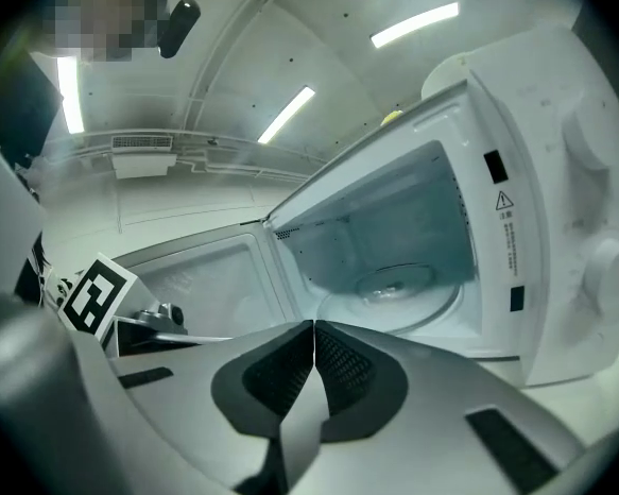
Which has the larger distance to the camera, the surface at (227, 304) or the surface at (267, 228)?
the surface at (267, 228)
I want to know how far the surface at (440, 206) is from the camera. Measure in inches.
10.8 inches
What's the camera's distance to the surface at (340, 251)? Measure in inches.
17.4 inches
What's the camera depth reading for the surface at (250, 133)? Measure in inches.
104.9 inches
